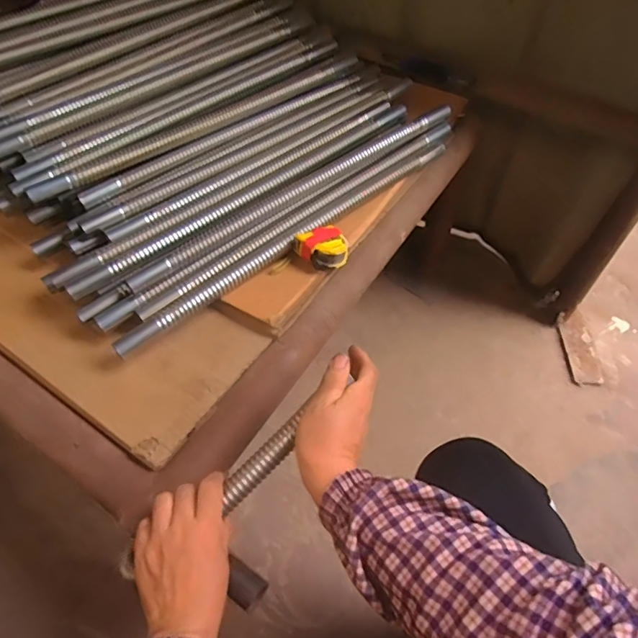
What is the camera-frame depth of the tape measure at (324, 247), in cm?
63.5
